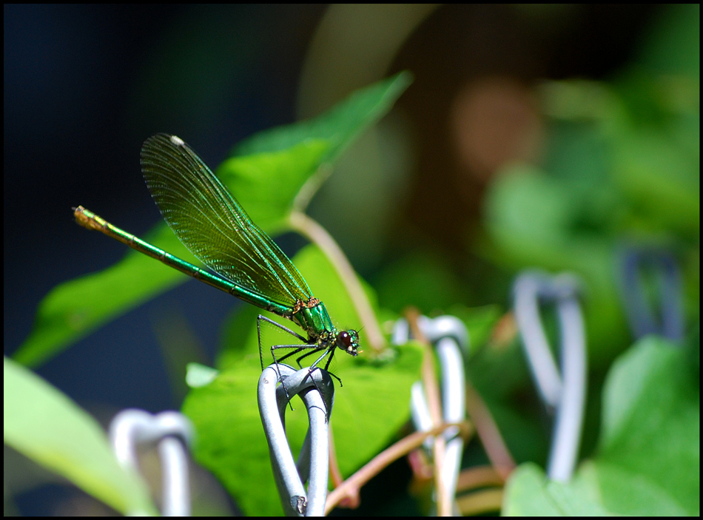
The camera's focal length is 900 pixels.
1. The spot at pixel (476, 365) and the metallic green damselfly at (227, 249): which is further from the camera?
spot at pixel (476, 365)
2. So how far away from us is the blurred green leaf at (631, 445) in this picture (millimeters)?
152
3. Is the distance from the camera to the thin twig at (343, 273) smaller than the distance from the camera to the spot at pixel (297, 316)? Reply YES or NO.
NO.
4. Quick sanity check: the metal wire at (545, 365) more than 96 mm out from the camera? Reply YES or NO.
YES.
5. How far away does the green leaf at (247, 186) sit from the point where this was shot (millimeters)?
142
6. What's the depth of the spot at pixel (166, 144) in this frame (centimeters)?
13.1
